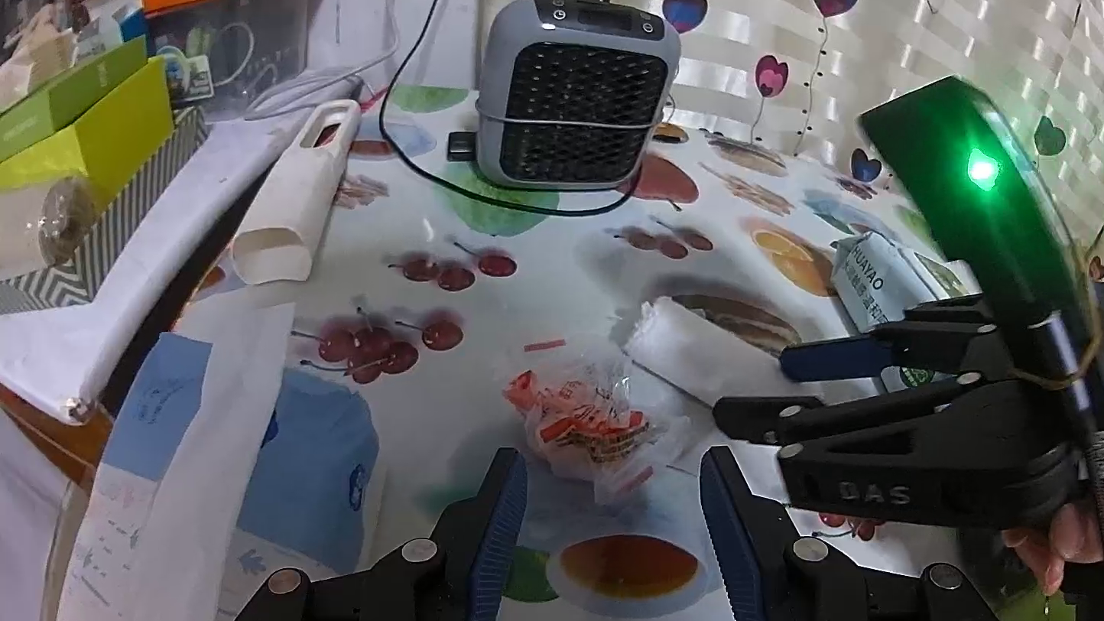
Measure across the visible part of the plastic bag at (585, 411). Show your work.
Physical size ≈ 6.3 cm
Edges: (537, 363), (650, 476)
Size in the image = √((650 − 537)² + (476 − 363)²) = 160 px
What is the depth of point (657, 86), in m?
0.262
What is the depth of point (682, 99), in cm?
46.2
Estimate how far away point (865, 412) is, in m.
0.127
